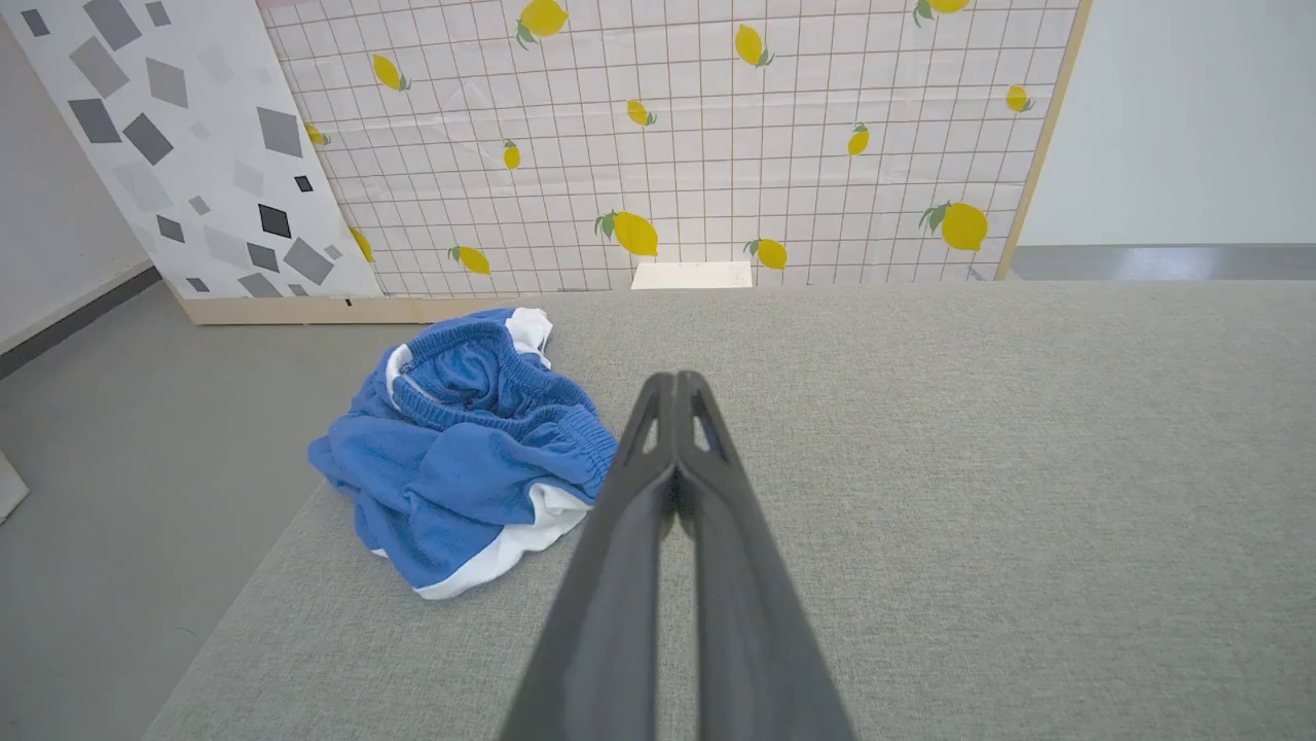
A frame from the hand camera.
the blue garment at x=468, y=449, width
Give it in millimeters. The blue garment at x=468, y=449 is roughly 137 mm across.
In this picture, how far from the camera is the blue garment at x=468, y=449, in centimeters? From the lens, the blue garment at x=468, y=449 is about 25.1 cm away.
